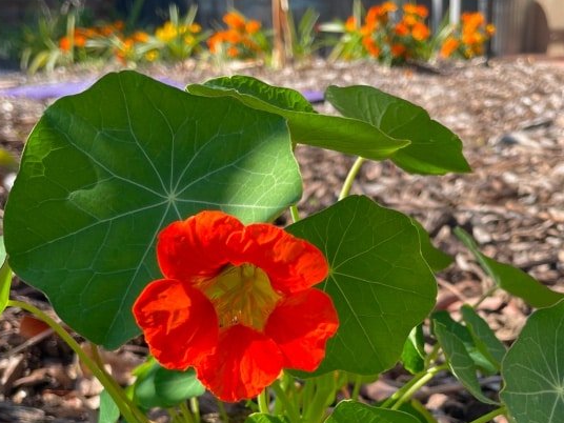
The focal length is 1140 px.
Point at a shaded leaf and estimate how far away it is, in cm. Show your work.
Pixel: (133, 190)
Endpoints: (13, 266), (276, 115)
Size in the image = √((276 − 13)² + (266 − 115)²) = 303 px
Real size ≈ 8.7 cm
Depth = focal length × real size / size in the image = 1140 × 8.7 / 303 = 32.7 cm
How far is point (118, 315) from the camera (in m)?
0.329
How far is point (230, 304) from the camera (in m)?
0.319
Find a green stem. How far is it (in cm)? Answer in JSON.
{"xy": [102, 379], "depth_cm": 36.0}
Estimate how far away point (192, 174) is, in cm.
32.8
